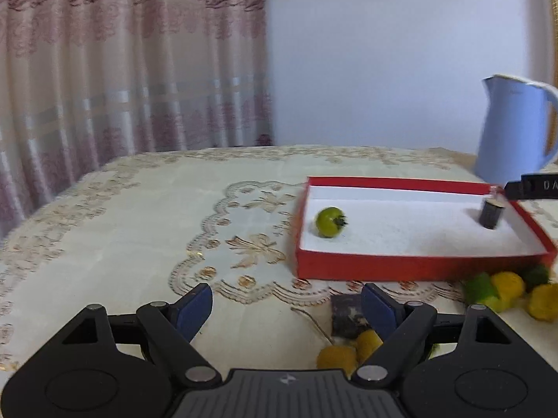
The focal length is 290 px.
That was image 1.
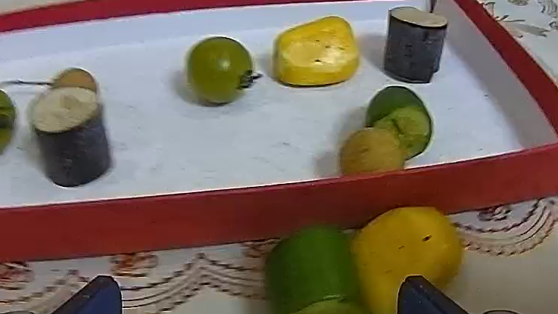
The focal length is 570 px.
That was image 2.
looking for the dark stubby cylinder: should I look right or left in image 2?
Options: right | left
left
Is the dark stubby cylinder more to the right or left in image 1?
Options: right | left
right
